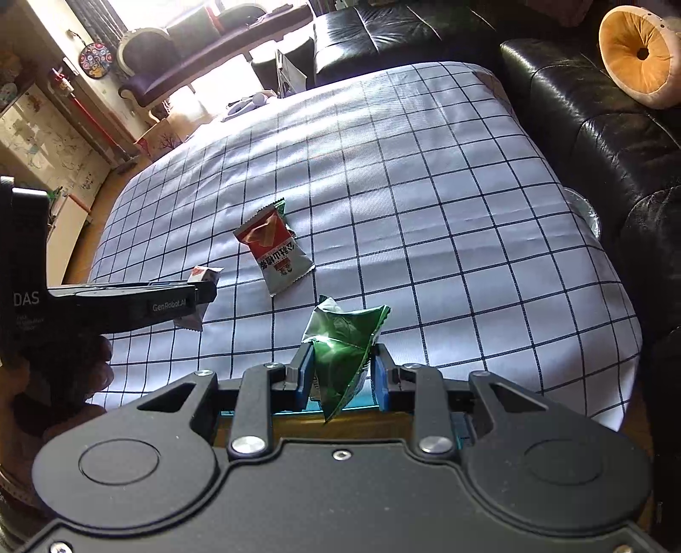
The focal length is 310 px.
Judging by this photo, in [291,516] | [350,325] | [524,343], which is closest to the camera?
[291,516]

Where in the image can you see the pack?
(203,277)

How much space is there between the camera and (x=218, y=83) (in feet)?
7.860

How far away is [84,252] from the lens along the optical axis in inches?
66.73

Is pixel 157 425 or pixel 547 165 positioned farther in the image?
pixel 547 165

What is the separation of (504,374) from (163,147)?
1.002 m

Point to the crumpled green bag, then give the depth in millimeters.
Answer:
[343, 340], 142 millimeters

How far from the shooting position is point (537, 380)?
19.1cm

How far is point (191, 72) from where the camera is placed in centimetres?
187.1

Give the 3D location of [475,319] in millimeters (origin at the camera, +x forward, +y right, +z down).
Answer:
(221, 98, 31)

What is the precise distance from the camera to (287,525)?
37 mm

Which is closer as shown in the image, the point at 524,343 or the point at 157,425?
the point at 157,425

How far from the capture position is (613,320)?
187mm

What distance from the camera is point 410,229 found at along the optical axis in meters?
0.268

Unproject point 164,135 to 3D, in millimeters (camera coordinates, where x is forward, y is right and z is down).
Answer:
(772, -534, -422)

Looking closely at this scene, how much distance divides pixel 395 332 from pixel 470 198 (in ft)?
0.450

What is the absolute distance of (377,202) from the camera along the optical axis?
29.1 cm

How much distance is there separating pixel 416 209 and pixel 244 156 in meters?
0.242

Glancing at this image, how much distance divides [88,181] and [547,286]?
2.984 m
